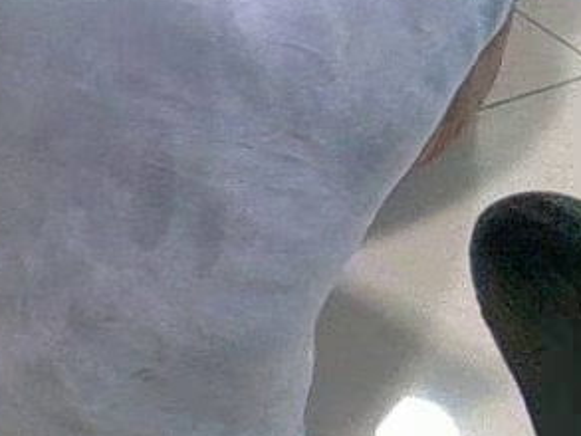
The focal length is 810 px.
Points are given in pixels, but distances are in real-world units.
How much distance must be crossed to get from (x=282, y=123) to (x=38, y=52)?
0.374ft

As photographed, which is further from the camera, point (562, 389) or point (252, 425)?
point (252, 425)

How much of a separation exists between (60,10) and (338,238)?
0.163 m

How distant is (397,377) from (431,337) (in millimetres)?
48

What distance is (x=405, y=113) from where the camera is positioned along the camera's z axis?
354 mm

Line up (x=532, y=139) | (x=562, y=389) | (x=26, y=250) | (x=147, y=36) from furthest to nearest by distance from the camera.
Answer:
1. (x=532, y=139)
2. (x=26, y=250)
3. (x=147, y=36)
4. (x=562, y=389)

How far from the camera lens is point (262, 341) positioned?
0.404 m

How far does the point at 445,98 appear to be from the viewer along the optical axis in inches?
14.34

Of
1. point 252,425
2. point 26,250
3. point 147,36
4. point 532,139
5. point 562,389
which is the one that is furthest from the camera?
point 532,139

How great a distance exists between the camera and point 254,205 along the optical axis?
1.167ft

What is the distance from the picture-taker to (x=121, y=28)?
1.104ft

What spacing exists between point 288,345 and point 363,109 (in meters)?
0.136

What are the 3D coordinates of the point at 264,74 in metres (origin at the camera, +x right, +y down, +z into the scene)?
(-0.011, -0.059, 0.333)

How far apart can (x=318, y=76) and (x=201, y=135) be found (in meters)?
0.055

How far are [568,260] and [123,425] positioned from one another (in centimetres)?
38.0

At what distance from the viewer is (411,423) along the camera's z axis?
60.3cm

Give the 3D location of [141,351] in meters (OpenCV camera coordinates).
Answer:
(-0.073, 0.066, 0.396)

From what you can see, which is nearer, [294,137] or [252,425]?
[294,137]

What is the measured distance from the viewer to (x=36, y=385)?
0.440 m

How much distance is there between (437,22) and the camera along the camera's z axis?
0.341 meters

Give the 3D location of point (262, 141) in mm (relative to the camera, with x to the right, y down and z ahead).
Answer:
(-12, -32, 343)

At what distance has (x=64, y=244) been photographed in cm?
37.6

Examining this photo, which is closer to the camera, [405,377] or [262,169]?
[262,169]
